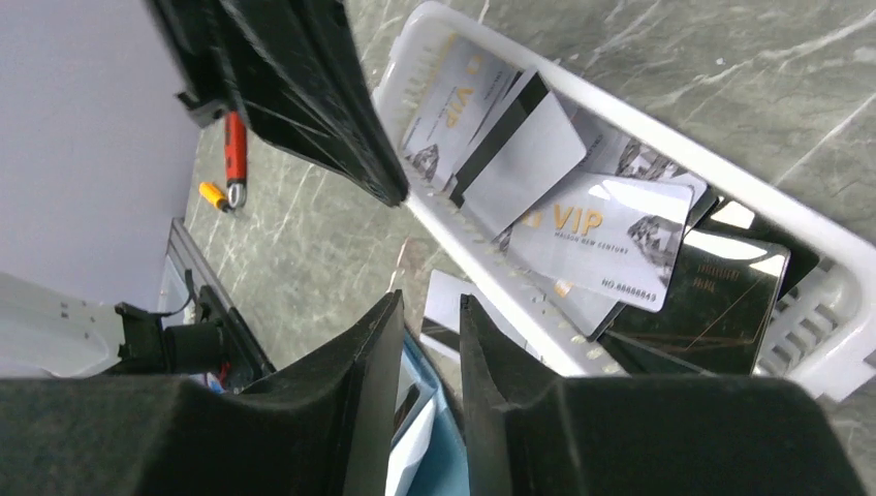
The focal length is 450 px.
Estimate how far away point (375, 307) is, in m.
0.128
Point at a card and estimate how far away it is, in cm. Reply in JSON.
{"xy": [597, 237], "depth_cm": 21.1}
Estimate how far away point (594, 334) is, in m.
0.210
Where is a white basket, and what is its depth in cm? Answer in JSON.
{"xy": [807, 319], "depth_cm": 17.2}
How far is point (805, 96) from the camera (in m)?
0.174
